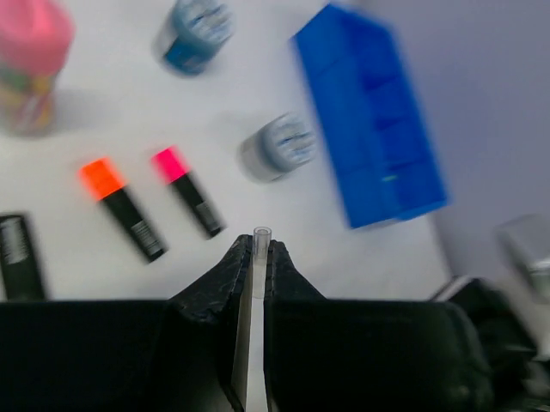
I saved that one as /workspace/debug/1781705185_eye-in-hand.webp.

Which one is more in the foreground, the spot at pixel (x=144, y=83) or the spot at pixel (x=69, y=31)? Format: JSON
{"result": "spot at pixel (x=69, y=31)"}
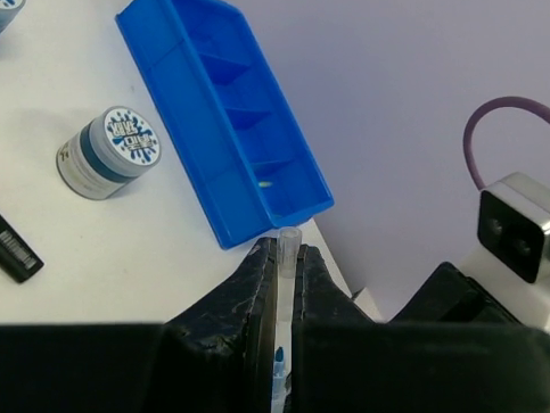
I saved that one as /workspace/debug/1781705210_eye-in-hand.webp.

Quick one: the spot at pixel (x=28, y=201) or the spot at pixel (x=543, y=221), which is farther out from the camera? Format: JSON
{"result": "spot at pixel (x=28, y=201)"}
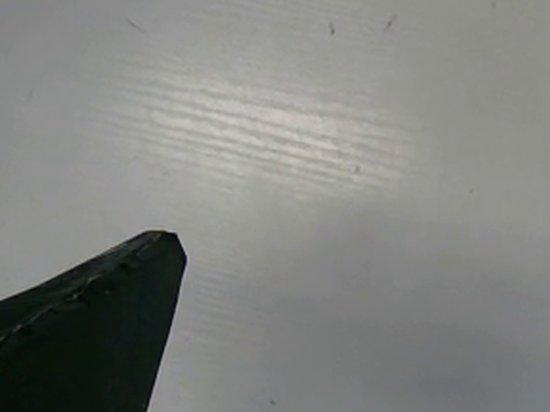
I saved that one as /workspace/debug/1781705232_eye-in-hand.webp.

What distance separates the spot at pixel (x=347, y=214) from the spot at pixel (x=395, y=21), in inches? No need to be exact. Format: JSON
{"result_in": 4}
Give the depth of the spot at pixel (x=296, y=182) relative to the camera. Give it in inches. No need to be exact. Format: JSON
{"result_in": 14}
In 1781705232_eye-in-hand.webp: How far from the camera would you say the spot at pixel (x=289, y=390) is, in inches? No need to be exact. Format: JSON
{"result_in": 14}
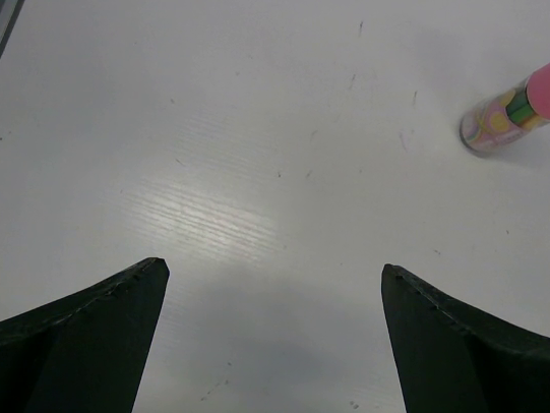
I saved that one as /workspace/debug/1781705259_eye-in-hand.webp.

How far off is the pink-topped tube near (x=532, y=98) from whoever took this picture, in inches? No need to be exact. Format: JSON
{"result_in": 12}
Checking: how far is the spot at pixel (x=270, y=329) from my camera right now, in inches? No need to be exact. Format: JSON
{"result_in": 14}
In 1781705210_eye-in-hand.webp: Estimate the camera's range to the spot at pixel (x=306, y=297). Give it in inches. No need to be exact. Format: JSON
{"result_in": 4}
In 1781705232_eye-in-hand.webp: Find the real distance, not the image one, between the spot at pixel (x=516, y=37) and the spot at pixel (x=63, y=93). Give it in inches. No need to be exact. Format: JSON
{"result_in": 8}
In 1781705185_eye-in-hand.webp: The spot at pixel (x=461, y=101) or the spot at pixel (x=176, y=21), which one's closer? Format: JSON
{"result": "spot at pixel (x=176, y=21)"}
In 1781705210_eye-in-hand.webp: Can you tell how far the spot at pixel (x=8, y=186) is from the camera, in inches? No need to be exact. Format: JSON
{"result_in": 15}
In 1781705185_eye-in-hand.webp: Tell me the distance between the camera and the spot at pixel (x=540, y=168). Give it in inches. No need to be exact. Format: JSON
{"result_in": 23}
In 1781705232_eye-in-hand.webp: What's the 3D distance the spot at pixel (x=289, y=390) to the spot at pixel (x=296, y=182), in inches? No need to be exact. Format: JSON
{"result_in": 4}
